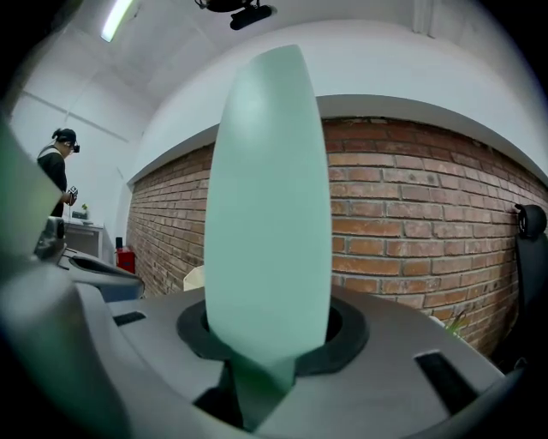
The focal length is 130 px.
[request] What's the camera depth reading for pixel [334, 175]?
[reply] ~0.403 m
[request] Work out how far pixel [187, 276] is from pixel [199, 177].
[reply] ~0.569 m
[request] Find out if pixel [195, 241] is farther than 1 m from the camera
[reply] No
[request] Report the depth value at pixel [199, 177].
[reply] ~0.662 m
[request] Can you tell me which is farther away, pixel [187, 276] or pixel [171, 248]?
[reply] Pixel [171, 248]
[request] What depth does the camera see pixel [347, 140] at?
[reply] ~0.399 m
[request] is the camera less than 0.03 m away from pixel [267, 319]
[reply] No
